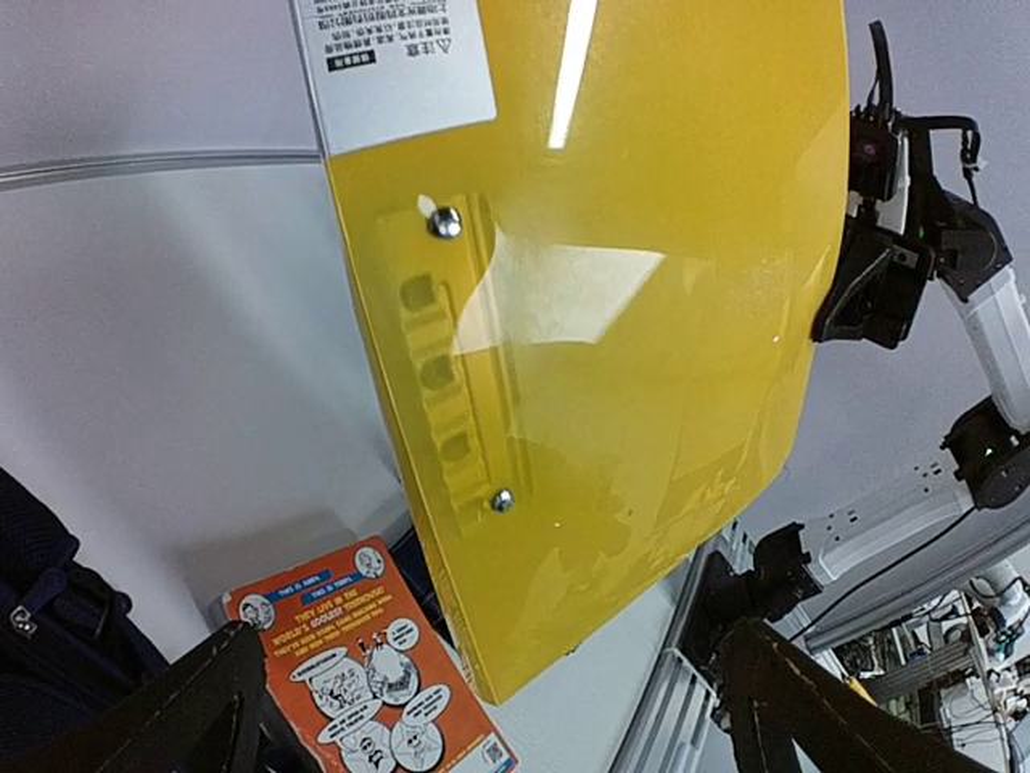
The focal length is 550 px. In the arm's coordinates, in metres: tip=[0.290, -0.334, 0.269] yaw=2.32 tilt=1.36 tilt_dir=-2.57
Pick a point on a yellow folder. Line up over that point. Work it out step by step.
Yellow folder: at (646, 324)
Spot straight below the gripper: (207, 746)
Gap right in the image ≈ 0.035 m
Gap up in the image ≈ 0.102 m
Image right, in the arm's axes = (cos(yaw), sin(yaw)) = (cos(2.32), sin(2.32)) = (-0.681, 0.732)
Image up, in the arm's axes = (-sin(yaw), cos(yaw)) = (-0.732, -0.681)
Move = gap right × image right + gap up × image up = 0.035 × (-0.681, 0.732) + 0.102 × (-0.732, -0.681) = (-0.098, -0.044) m
Goal = tip + move = (0.290, -0.334) + (-0.098, -0.044) = (0.192, -0.378) m
Distance to move = √((-0.098)² + (-0.044)²) = 0.107 m
Lined up to begin with (within 0.02 m)? 0.107 ≥ 0.02, so no
